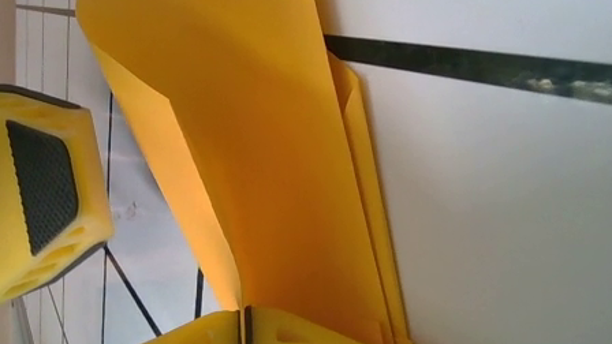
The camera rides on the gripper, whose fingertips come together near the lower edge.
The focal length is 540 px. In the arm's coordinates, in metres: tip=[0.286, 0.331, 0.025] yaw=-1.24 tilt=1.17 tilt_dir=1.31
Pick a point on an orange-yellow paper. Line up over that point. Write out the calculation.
Orange-yellow paper: pixel (212, 49)
Going straight down, the gripper lands at: (315, 328)
Error right in the image ~ -0.023 m
Error up in the image ~ 0.056 m
Image right, in the arm's axes = (cos(yaw), sin(yaw)) = (cos(-1.24), sin(-1.24)) = (0.325, -0.946)
Image up, in the arm's axes = (-sin(yaw), cos(yaw)) = (0.946, 0.325)
Move = error right * image right + error up * image up = -0.023 * (0.325, -0.946) + 0.056 * (0.946, 0.325) = (0.046, 0.040) m
New position = tip + move = (0.286, 0.331) + (0.046, 0.040) = (0.332, 0.371) m
Length of the move = sqrt(0.046**2 + 0.040**2) = 0.061 m
Lined up before the move (within 0.02 m)? 0.061 >= 0.02, so no
